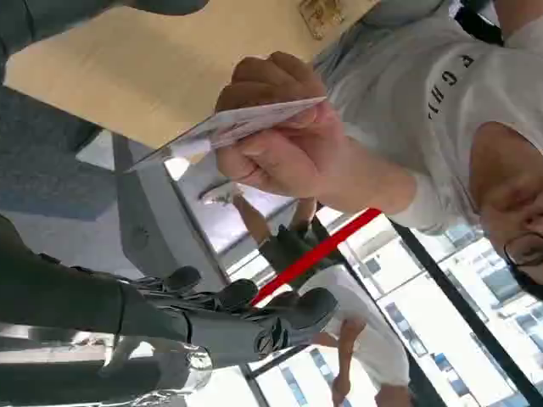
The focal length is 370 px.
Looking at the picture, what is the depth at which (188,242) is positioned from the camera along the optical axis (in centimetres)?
141.9

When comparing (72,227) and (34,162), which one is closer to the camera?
(34,162)

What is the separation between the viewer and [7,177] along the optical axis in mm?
1434

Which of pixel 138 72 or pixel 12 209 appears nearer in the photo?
pixel 138 72

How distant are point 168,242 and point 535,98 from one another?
3.551 ft

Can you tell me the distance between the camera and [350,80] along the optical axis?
883 millimetres

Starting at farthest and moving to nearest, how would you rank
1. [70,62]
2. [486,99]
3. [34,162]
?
[34,162] → [486,99] → [70,62]

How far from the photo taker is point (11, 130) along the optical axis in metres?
1.271

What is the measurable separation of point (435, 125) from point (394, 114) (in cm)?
9.5

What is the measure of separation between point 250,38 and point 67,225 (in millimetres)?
1827

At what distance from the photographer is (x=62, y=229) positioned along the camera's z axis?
75.96 inches

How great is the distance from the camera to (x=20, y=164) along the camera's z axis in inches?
55.95

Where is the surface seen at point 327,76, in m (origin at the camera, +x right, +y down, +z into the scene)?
(0.136, -0.313, 0.922)

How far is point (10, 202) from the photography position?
1555 mm

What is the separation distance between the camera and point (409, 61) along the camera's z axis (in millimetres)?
797

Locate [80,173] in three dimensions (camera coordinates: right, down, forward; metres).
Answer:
(-0.905, -0.142, 1.656)

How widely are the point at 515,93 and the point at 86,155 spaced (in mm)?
1493
